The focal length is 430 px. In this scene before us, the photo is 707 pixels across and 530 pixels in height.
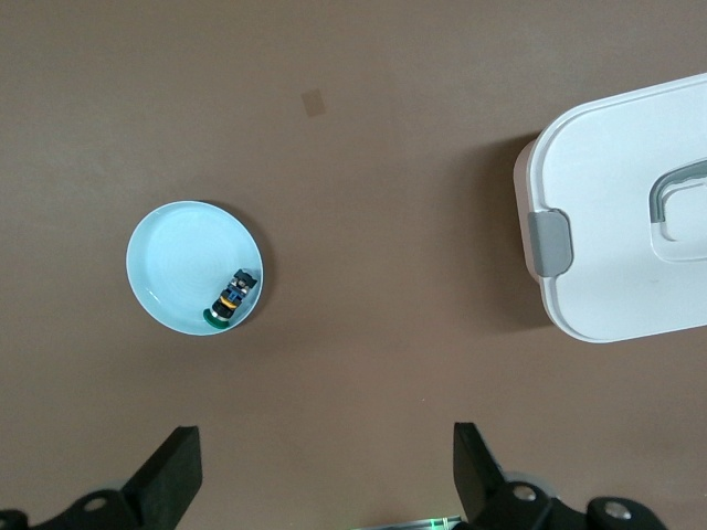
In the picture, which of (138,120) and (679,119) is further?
(138,120)

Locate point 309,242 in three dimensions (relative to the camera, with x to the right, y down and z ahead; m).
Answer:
(-0.063, -0.037, 0.574)

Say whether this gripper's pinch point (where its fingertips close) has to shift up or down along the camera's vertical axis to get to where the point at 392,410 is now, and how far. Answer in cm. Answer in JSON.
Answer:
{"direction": "down", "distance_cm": 14.4}

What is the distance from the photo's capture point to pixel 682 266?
16.18 inches

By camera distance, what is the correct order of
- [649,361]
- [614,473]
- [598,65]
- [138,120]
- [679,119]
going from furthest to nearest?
1. [614,473]
2. [649,361]
3. [138,120]
4. [598,65]
5. [679,119]

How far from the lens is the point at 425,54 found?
0.514m

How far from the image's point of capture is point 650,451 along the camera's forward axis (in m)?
0.629

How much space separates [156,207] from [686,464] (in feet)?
2.781

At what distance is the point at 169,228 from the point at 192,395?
0.252 m

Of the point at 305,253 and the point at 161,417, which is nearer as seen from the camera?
the point at 305,253

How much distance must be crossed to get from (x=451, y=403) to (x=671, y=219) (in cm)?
36.6

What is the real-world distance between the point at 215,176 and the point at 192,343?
0.242m

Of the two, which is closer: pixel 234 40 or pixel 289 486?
pixel 234 40

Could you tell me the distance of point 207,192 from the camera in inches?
22.17

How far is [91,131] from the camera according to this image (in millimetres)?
550

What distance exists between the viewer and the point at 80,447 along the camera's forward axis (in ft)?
2.182

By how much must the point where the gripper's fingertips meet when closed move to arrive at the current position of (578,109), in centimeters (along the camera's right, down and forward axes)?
(21.2, -20.8, 22.3)

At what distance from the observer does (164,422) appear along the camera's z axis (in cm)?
64.9

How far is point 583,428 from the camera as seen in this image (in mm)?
625

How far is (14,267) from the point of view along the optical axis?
1.963 ft

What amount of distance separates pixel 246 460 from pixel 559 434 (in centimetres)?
47.4

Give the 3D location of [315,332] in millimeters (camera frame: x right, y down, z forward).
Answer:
(-59, 89, 605)

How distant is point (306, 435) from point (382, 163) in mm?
413

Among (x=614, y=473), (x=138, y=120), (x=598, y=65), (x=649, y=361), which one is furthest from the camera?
(x=614, y=473)

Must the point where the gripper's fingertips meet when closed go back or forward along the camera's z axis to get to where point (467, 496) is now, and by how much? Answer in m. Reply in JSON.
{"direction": "back", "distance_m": 0.036}

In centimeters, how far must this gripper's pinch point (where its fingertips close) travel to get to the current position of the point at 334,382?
46.9

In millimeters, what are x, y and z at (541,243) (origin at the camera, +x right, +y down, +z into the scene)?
(177, -25, 409)
